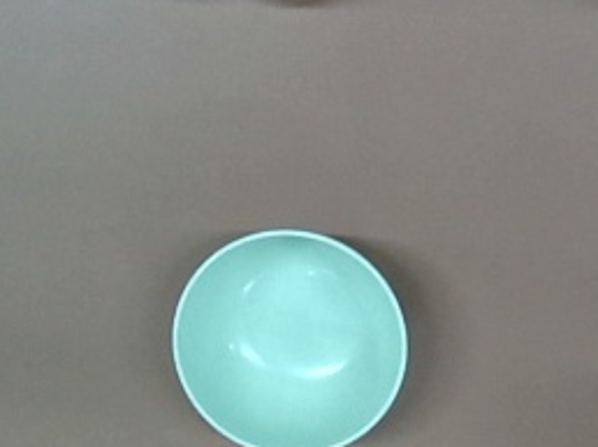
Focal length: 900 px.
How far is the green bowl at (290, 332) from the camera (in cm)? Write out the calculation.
Real size ≈ 13.7 cm
Opposite edges: (172, 342), (406, 342)
Apparent size = 406 − 172 = 234 px
Depth = focal length × real size ÷ apparent size = 900 × 13.7 ÷ 234 = 52.7 cm
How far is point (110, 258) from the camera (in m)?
0.56
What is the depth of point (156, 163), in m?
0.56
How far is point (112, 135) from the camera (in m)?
0.55
